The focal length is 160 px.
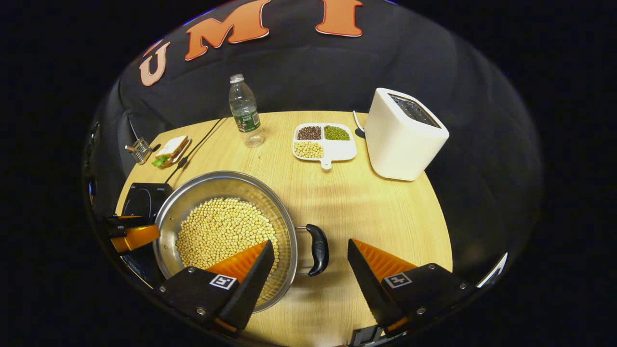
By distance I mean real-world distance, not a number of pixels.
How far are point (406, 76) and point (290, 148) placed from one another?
1.834ft

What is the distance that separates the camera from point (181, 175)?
0.34m

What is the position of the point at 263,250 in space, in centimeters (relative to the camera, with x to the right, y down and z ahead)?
(-4.2, 7.6, 12.2)

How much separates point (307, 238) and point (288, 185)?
0.429ft

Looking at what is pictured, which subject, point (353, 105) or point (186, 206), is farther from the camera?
point (353, 105)

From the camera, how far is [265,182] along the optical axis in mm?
328

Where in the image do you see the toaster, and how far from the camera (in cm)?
(405,135), 22.3 cm

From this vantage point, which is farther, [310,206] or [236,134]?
[236,134]

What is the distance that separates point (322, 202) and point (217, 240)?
220 mm

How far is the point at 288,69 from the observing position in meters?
0.42

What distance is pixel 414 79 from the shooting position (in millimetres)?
390

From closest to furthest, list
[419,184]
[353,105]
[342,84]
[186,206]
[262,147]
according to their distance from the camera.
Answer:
[186,206] → [419,184] → [262,147] → [342,84] → [353,105]

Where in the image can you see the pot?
(224, 231)

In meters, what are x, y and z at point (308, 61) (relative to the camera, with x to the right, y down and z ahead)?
(-0.004, -0.452, 0.395)

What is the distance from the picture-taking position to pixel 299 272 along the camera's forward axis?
0.682 feet

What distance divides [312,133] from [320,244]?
1.079ft

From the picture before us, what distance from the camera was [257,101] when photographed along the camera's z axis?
546mm

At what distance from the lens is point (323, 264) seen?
0.613 feet

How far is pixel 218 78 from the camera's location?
0.41 metres
